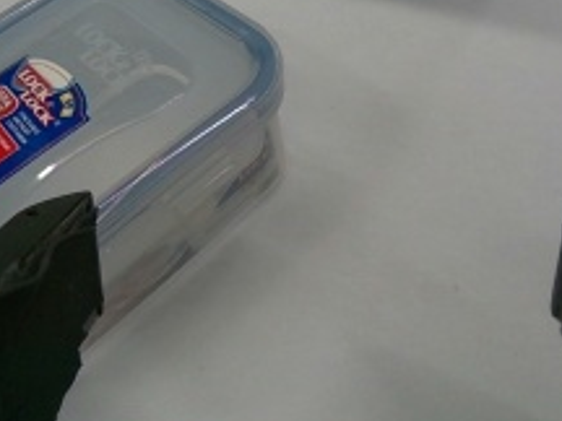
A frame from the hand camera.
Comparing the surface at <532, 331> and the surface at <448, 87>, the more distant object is the surface at <448, 87>.
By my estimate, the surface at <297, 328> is 162 mm from the camera.
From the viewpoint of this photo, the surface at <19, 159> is 139 mm away.
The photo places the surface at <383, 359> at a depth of 154 mm.
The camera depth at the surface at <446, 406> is 146 mm.
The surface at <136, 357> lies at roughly 164 mm from the camera.
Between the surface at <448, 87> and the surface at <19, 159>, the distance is 140 mm.
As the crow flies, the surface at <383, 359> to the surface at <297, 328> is 25 mm.
